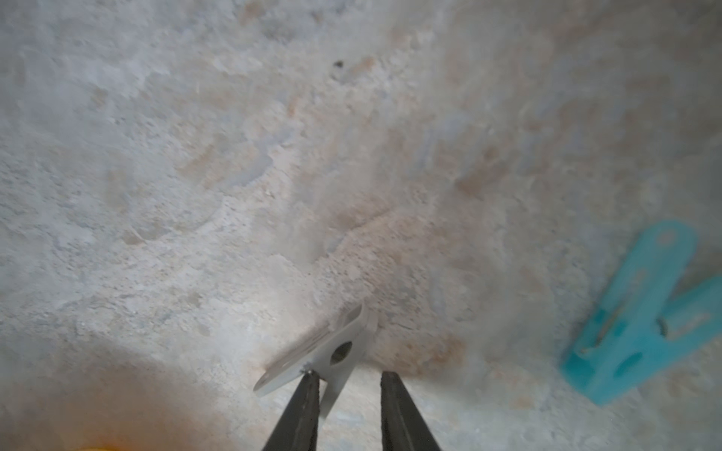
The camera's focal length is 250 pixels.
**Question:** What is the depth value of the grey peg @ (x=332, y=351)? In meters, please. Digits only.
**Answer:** 0.095

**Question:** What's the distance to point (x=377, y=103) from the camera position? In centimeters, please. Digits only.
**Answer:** 8.5

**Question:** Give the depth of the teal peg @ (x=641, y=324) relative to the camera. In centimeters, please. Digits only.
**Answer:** 7.4

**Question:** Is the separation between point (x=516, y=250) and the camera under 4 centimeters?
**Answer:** No.

